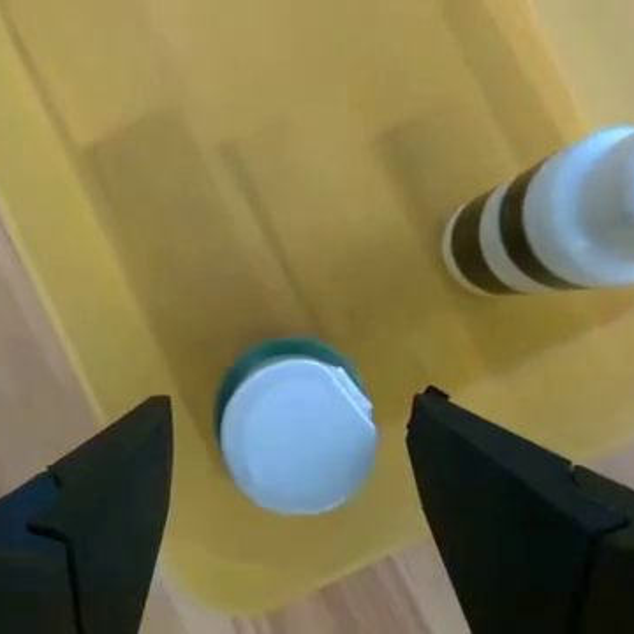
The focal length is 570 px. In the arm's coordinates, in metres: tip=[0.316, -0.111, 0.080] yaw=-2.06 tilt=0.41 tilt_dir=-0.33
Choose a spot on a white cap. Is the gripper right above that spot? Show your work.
White cap: pixel (298, 437)
Where the gripper would land: (301, 415)
Error right in the picture ≈ -0.001 m
Error up in the picture ≈ -0.003 m
Picture right, in the arm's axes = (cos(yaw), sin(yaw)) = (cos(-2.06), sin(-2.06)) = (-0.470, -0.883)
Picture up, in the arm's axes = (-sin(yaw), cos(yaw)) = (0.883, -0.470)
Move = error right × picture right + error up × picture up = -0.001 × (-0.470, -0.883) + (-0.003) × (0.883, -0.470) = (-0.002, 0.002) m
Target = tip + move = (0.316, -0.111) + (-0.002, 0.002) = (0.314, -0.109) m
Length of the move = √((-0.002)² + 0.002²) = 0.003 m
Lined up (within 0.02 m)? 0.003 < 0.02, so yes
